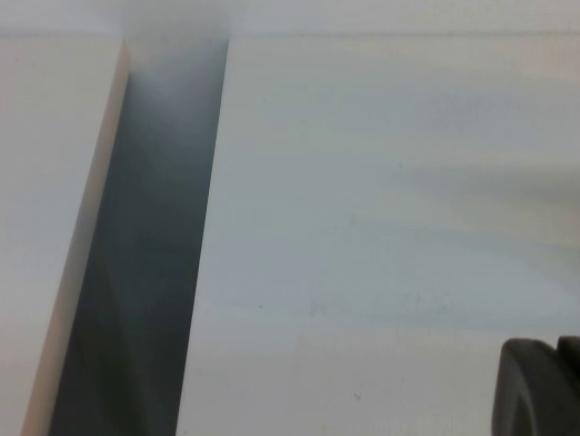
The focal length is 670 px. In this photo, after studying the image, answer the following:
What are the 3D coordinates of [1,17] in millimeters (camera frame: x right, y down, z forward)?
(-224, -156, 524)

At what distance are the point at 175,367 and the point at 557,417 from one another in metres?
0.79

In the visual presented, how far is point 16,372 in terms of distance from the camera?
1.114ft

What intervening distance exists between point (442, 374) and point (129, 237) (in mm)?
423

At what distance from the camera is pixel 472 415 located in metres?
0.34

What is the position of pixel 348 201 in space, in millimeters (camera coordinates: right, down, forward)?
(38, -10, 435)

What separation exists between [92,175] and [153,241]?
0.807 ft

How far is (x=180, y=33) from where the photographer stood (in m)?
0.53

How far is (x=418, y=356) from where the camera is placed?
35.7cm

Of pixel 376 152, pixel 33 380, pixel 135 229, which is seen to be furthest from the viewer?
pixel 135 229

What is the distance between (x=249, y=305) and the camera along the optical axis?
0.38 m

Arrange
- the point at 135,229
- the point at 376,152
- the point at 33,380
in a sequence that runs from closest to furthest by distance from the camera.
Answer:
the point at 33,380
the point at 376,152
the point at 135,229

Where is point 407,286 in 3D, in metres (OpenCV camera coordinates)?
(0.068, 0.040, 0.389)

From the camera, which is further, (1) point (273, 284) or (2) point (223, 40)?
(2) point (223, 40)

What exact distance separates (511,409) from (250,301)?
283mm

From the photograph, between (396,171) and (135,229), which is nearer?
(396,171)

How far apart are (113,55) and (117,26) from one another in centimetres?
3.0

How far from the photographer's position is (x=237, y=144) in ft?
1.55

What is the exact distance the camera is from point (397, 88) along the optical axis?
517mm

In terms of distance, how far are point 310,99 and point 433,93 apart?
94 millimetres

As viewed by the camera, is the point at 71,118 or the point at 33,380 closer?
the point at 33,380

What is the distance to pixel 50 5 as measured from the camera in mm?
515

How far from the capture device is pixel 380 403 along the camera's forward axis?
1.111 feet
